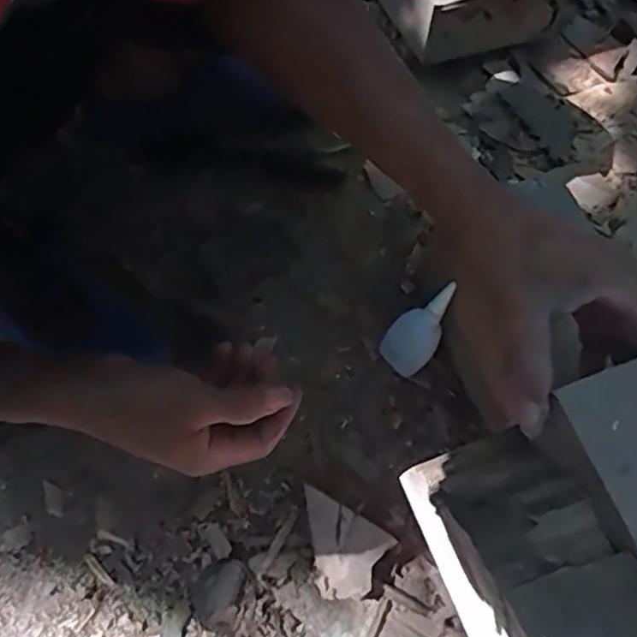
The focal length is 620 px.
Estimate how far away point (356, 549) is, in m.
0.486
